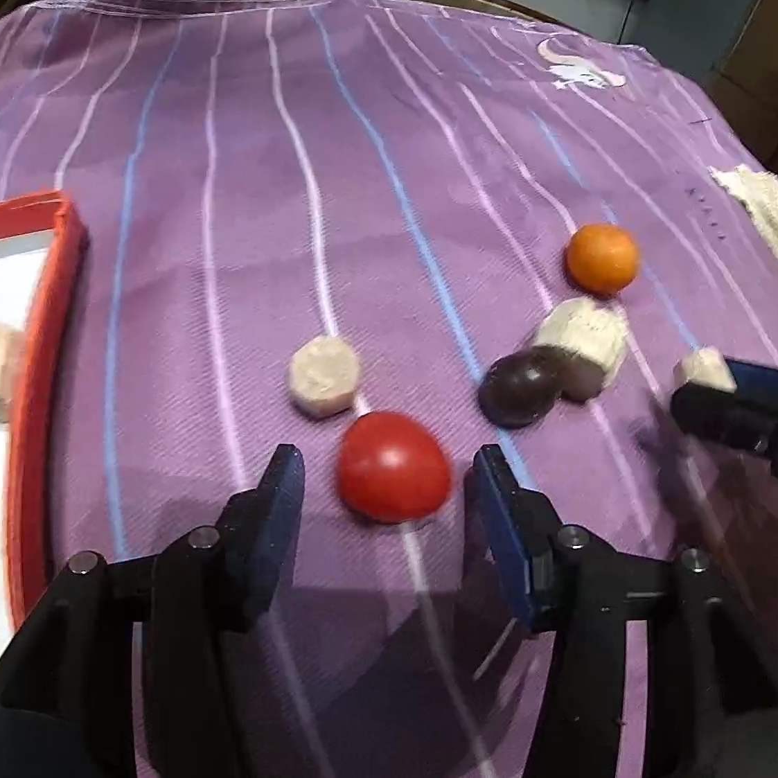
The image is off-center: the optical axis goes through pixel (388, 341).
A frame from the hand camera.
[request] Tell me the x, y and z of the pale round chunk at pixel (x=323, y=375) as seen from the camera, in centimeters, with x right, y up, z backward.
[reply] (-1.9, -1.0, -12.5)
